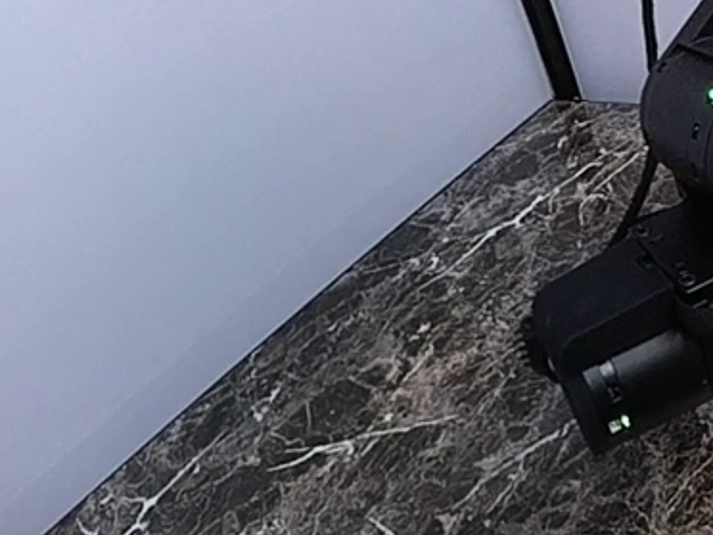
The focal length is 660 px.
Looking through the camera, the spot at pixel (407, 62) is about 80.3 cm away.
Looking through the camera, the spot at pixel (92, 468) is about 65.4 cm away.
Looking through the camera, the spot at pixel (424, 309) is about 63.4 cm away.
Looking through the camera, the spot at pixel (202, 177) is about 68.0 cm away.
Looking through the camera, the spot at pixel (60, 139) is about 59.0 cm away.
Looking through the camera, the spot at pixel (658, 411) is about 22.6 cm away.
